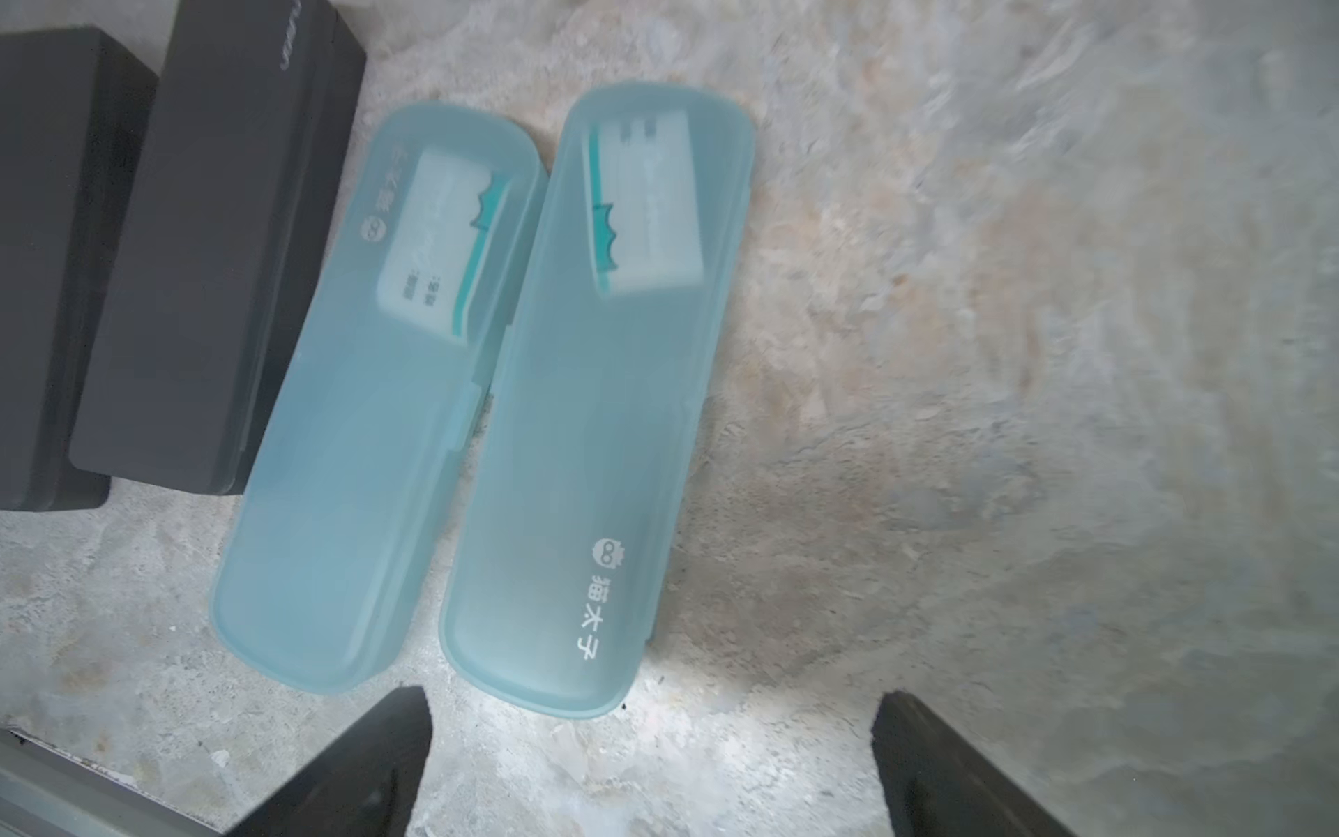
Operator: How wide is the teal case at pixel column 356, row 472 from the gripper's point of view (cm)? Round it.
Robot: 8
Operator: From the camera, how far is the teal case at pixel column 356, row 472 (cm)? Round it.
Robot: 19
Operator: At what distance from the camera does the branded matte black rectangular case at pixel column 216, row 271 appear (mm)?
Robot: 197
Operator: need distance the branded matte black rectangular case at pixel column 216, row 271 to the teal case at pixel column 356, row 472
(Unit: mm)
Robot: 102
